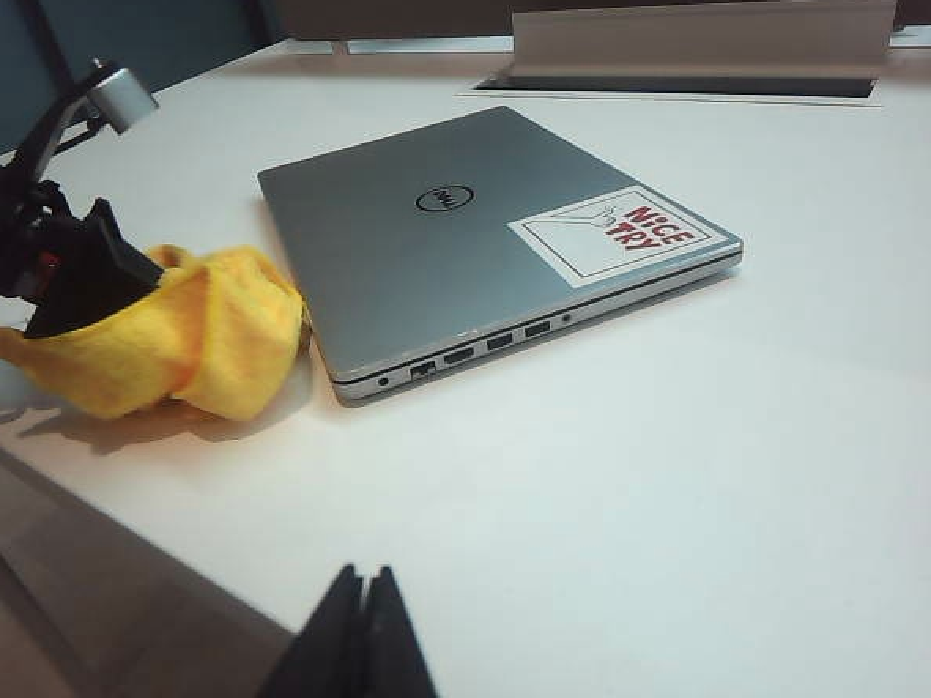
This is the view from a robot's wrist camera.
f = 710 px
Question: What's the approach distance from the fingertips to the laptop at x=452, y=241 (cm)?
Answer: 33.1

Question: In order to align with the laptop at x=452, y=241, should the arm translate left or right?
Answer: right

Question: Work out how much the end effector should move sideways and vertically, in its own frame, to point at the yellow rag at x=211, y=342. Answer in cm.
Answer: left by 9.7 / down by 9.9

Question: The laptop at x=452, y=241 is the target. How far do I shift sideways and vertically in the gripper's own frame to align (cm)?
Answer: right by 1.2 / down by 10.5

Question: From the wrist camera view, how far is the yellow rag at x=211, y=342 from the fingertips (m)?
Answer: 0.250

